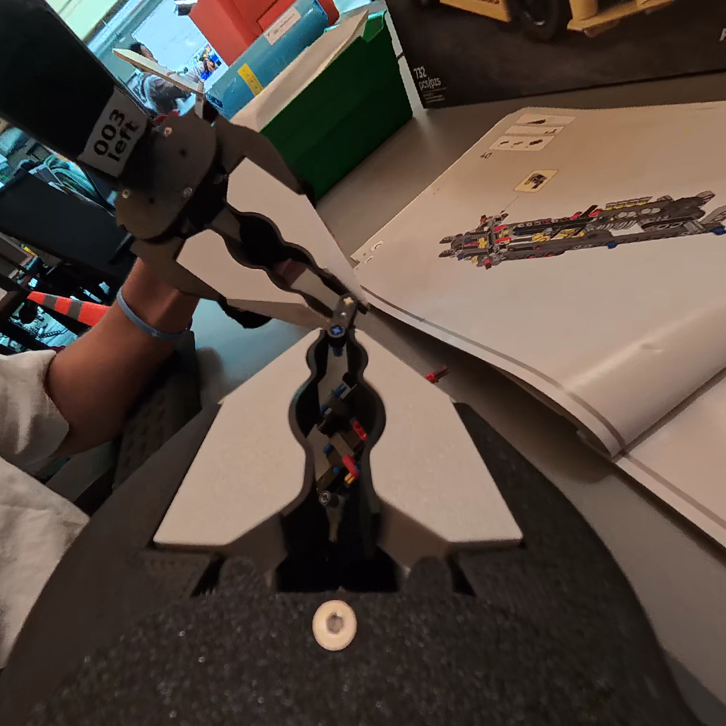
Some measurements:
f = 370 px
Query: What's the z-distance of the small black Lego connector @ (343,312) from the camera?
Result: 5.9 in
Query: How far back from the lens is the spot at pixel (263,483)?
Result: 2.8 in
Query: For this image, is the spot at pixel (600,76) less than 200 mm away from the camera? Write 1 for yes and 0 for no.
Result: 0
